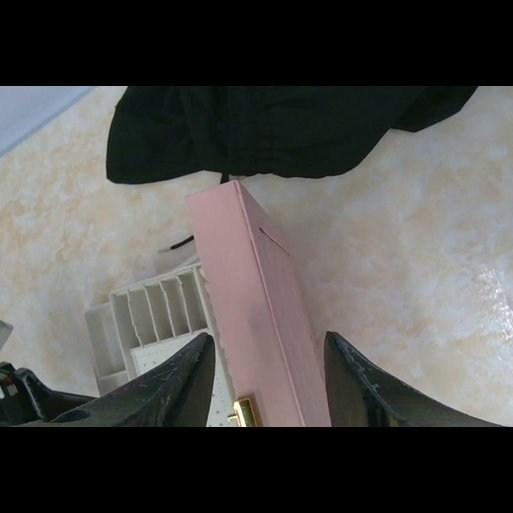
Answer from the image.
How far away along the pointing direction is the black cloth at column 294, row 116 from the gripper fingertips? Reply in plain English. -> Looking down the gripper's axis, the fingertips are behind the black cloth at column 294, row 116 by 26.1 centimetres.
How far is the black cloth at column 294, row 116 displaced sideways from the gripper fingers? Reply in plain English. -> The lateral shift required before the jaws line up with the black cloth at column 294, row 116 is 1.8 centimetres to the right.
